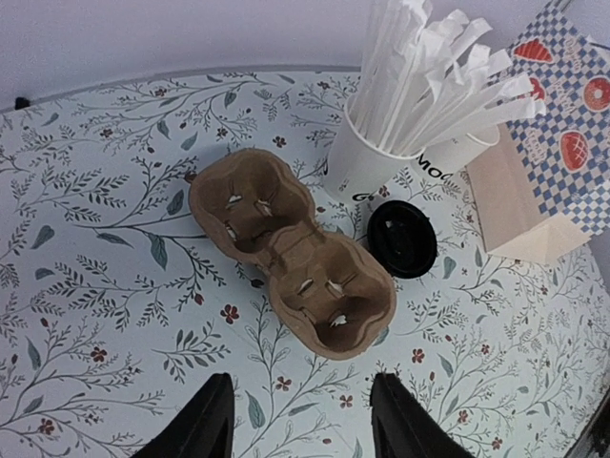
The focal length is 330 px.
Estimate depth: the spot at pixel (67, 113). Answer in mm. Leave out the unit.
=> 325
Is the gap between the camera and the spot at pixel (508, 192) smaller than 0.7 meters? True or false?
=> True.
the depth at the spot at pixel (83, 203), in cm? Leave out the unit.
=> 28.5
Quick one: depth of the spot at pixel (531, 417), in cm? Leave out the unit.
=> 30.4
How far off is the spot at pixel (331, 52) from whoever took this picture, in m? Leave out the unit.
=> 0.491
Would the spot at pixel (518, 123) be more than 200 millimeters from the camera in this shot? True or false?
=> True.
